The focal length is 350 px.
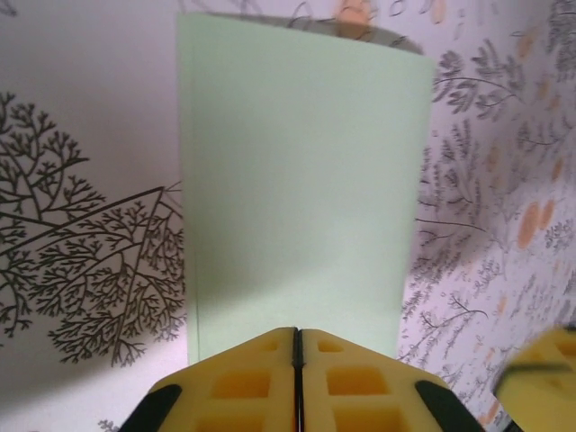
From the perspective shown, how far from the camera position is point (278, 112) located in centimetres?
10.2

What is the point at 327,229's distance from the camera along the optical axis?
127mm

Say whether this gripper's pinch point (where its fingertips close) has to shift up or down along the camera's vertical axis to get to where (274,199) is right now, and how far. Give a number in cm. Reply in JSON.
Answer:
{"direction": "up", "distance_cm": 4.0}

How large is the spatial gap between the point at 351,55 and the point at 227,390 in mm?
103

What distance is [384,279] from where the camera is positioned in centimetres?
16.0

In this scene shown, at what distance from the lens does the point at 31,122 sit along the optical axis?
6.8 cm

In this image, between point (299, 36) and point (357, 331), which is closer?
point (299, 36)

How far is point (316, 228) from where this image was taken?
12.3cm

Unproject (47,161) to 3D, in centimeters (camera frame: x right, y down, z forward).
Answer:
(-5.0, -1.1, 7.1)

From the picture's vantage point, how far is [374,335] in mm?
167

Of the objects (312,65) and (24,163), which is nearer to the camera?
(24,163)

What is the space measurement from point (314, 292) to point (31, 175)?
0.094 meters

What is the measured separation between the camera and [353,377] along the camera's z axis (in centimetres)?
7.2

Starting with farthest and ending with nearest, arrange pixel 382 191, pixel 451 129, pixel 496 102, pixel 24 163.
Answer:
pixel 496 102 > pixel 451 129 > pixel 382 191 > pixel 24 163

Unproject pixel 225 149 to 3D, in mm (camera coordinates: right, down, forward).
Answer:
(-18, -18, 95)

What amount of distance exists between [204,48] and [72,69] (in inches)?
1.17

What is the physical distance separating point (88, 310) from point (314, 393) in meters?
0.057

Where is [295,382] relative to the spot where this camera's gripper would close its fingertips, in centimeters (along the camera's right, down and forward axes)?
(-0.1, -0.1, -2.5)

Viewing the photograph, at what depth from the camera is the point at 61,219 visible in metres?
0.075

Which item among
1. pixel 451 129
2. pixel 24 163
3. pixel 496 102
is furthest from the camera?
pixel 496 102

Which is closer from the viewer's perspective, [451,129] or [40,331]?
[40,331]

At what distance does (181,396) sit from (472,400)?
0.319 metres

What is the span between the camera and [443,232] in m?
0.186

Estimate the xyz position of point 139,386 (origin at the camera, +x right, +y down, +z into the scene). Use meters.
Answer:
(-0.042, 0.047, 0.096)

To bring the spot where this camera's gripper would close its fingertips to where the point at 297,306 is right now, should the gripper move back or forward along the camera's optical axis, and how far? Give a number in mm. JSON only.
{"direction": "forward", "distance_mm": 34}

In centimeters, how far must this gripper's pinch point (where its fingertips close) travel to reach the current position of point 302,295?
3.5

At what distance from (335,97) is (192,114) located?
5.0cm
